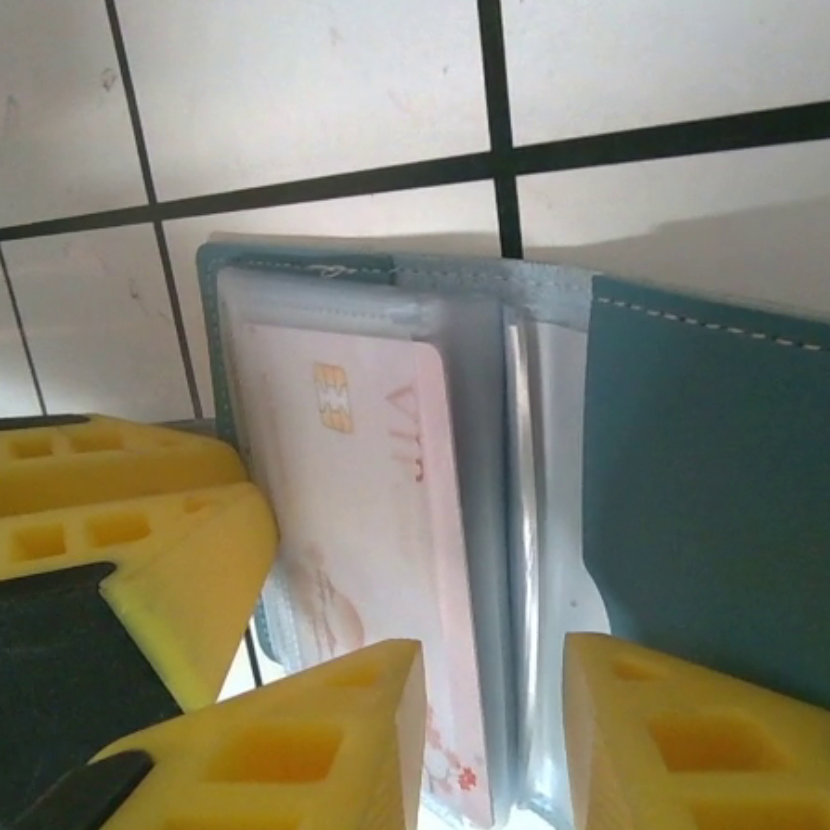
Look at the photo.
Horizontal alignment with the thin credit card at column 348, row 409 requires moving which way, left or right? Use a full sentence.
Horizontally, the thin credit card at column 348, row 409 is offset from the gripper to the left.

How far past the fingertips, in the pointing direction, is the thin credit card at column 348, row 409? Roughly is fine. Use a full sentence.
The approach-axis offset between the TCP and the thin credit card at column 348, row 409 is 4 centimetres.

